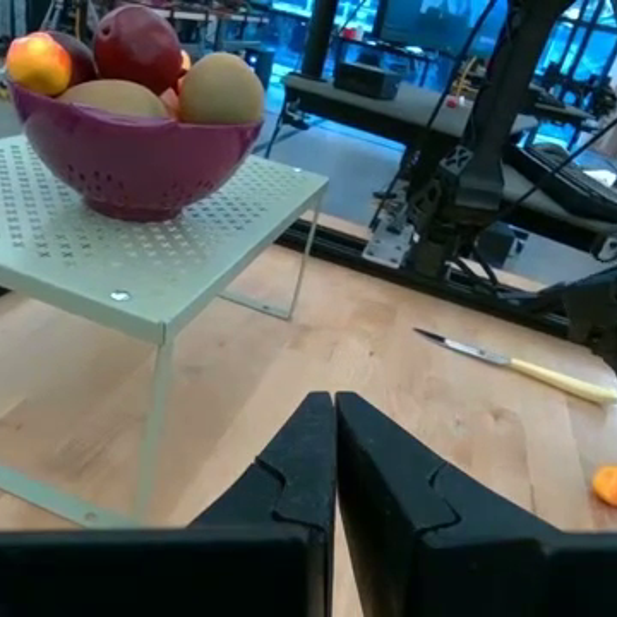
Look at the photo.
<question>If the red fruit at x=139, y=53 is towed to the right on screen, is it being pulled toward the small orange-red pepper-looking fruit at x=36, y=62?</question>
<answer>No.</answer>
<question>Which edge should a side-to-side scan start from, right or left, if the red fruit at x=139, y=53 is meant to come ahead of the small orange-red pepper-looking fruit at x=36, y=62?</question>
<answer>Right.</answer>
